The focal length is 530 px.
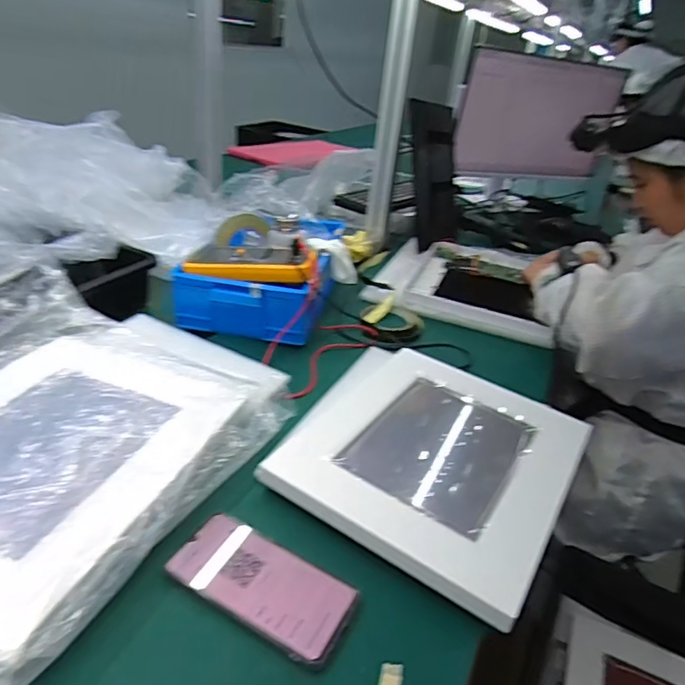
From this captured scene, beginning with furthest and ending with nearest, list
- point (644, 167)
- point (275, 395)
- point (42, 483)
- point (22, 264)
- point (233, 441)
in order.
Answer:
point (644, 167) → point (22, 264) → point (275, 395) → point (233, 441) → point (42, 483)

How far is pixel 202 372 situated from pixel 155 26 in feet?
2.856

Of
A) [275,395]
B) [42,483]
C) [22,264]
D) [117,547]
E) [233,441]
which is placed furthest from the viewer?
[22,264]

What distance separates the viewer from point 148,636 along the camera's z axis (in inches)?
14.94

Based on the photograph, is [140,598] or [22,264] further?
[22,264]

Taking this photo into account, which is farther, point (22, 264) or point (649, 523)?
point (649, 523)

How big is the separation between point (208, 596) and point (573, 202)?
151.3 centimetres

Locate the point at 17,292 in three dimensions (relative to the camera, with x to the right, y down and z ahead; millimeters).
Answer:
(-382, -59, 624)

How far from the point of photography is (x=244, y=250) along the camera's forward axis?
760 mm

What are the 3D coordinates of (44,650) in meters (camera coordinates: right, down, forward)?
(-0.189, 0.195, 0.336)

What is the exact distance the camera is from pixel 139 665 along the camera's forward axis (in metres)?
0.363

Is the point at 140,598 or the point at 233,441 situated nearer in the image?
the point at 140,598

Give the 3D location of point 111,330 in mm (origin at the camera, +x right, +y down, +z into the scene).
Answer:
(-285, -14, 655)

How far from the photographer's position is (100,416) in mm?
519

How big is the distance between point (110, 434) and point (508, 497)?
1.243 feet

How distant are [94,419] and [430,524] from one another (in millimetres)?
333

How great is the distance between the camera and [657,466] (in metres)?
0.834

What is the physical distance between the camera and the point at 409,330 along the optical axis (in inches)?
32.88

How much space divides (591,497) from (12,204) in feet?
3.219

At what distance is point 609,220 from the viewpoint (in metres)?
1.568

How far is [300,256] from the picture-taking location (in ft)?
2.443

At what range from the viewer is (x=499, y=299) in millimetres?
902

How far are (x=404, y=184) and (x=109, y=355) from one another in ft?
2.273
